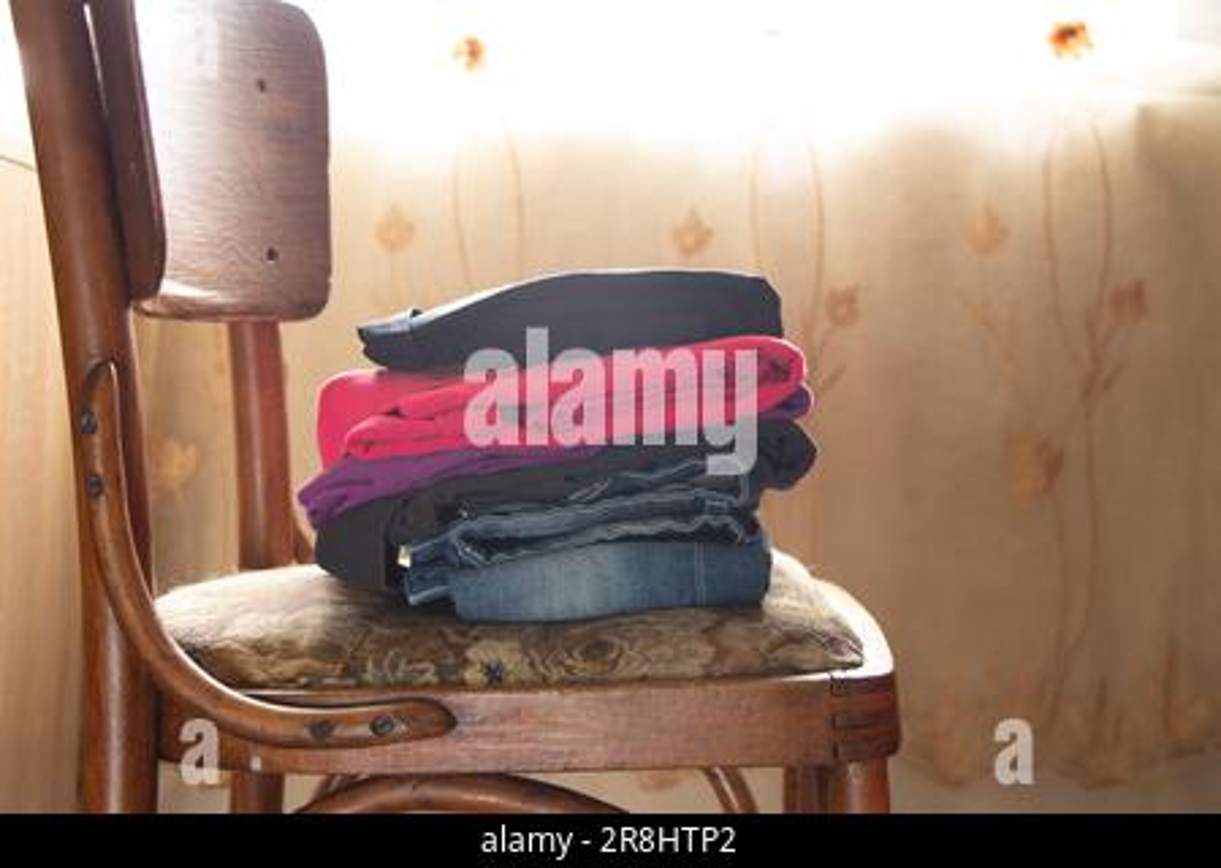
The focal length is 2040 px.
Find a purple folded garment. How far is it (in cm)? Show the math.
Location: (454, 462)
Edges: (302, 495), (812, 402)
Size in the image = √((812 − 302)² + (495 − 402)²) = 518 px
Real size ≈ 29.6 cm
Depth = focal length × real size / size in the image = 2040 × 29.6 / 518 = 116.6 cm
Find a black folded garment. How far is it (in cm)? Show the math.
Location: (533, 486)
Edges: (316, 546), (809, 443)
Size in the image = √((809 − 316)² + (546 − 443)²) = 504 px
Real size ≈ 28.6 cm
Depth = focal length × real size / size in the image = 2040 × 28.6 / 504 = 115.8 cm
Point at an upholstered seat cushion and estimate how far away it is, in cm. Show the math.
Location: (484, 652)
Edges: (169, 630), (858, 641)
Size in the image = √((858 − 169)² + (641 − 630)²) = 689 px
Real size ≈ 37.9 cm
Depth = focal length × real size / size in the image = 2040 × 37.9 / 689 = 112.2 cm
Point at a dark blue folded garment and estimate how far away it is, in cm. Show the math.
Location: (576, 316)
Edges: (364, 337), (777, 299)
Size in the image = √((777 − 364)² + (337 − 299)²) = 415 px
Real size ≈ 23.7 cm
Depth = focal length × real size / size in the image = 2040 × 23.7 / 415 = 116.5 cm
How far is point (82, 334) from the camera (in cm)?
109.1
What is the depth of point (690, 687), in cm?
110.3
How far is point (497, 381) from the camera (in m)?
1.138
